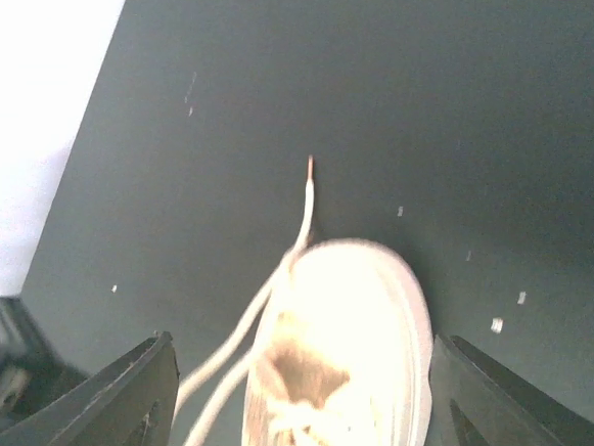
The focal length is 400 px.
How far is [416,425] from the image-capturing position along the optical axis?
18.8 cm

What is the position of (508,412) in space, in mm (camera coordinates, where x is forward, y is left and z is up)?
(61, -32, -29)

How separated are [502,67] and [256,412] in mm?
229

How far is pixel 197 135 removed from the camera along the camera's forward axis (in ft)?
1.265

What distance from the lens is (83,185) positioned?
525 millimetres

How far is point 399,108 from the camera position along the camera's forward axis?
25.4cm

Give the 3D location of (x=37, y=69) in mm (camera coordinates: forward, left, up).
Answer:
(584, 388, 230)

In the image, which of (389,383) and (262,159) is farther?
(262,159)

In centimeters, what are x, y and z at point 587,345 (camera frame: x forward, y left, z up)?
(17.2, -12.5, -5.2)

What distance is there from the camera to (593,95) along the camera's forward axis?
0.190 m

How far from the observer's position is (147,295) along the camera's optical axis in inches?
14.94

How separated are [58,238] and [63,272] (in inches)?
2.33

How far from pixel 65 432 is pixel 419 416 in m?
0.173

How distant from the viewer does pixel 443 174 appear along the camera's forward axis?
0.744ft

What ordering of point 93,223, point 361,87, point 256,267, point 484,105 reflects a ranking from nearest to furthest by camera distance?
1. point 484,105
2. point 361,87
3. point 256,267
4. point 93,223

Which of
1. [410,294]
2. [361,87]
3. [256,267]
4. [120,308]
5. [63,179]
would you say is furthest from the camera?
[63,179]

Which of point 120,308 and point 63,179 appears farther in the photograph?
point 63,179

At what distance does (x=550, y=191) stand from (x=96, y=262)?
0.446 metres

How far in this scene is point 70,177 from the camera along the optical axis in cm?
56.2

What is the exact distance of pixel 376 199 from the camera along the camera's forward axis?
9.83 inches

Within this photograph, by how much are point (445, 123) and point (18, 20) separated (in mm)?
622

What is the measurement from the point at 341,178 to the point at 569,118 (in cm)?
13.0

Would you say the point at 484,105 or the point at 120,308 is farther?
the point at 120,308
